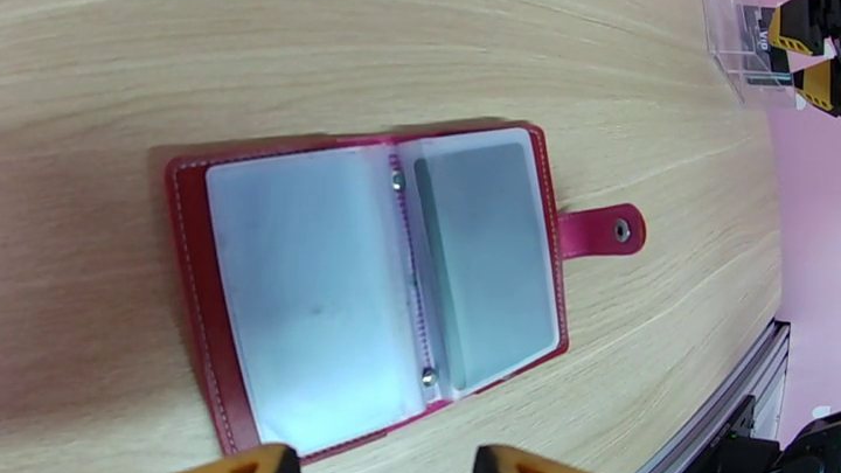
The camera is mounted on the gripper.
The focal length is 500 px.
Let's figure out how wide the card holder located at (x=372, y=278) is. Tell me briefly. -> The physical width of the card holder located at (x=372, y=278) comes out to 0.103m.
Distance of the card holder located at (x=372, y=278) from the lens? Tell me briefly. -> The distance between the lens and the card holder located at (x=372, y=278) is 0.160m.
